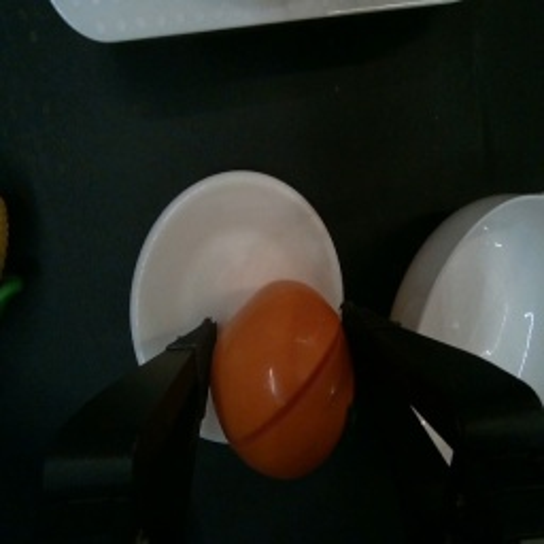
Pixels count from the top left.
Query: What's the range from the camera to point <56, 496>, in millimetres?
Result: 68
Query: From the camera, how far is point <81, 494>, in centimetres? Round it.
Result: 7
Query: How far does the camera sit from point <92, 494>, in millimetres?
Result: 68
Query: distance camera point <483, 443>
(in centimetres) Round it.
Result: 7
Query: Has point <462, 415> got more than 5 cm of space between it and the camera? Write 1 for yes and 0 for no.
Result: 1
